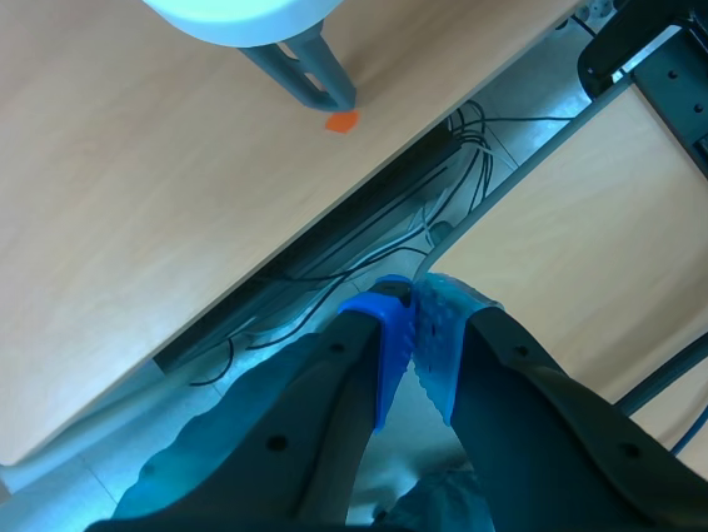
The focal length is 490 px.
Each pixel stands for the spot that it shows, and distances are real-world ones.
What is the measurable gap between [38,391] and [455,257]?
17.42 inches

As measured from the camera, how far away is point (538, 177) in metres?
0.38

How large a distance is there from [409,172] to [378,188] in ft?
0.13

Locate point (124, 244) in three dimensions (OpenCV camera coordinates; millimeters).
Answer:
(-218, -20, 474)

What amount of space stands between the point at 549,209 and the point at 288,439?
0.35 metres

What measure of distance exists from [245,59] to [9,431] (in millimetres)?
451

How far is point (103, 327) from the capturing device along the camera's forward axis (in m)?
0.49

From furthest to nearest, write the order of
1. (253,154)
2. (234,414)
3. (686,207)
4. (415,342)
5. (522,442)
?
(234,414), (253,154), (686,207), (415,342), (522,442)

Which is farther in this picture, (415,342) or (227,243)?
(227,243)

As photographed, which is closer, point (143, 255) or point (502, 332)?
point (502, 332)

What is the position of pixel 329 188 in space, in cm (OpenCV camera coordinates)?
(-2.1, -6.7, 42.9)

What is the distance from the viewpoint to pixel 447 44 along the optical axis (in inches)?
15.55

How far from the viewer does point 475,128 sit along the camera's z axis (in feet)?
3.45

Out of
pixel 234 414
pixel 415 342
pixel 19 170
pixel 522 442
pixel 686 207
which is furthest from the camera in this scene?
pixel 234 414

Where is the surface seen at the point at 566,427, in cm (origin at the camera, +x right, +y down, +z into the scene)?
(3.1, 2.3, 6.9)

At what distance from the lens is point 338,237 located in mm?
604

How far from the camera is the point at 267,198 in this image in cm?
44.2

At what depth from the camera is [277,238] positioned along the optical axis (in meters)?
0.45

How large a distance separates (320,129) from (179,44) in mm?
152

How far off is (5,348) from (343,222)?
0.38 metres

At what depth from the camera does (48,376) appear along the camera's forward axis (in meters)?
0.50

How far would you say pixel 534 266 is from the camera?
1.252 ft

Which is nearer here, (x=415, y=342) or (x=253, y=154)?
(x=415, y=342)
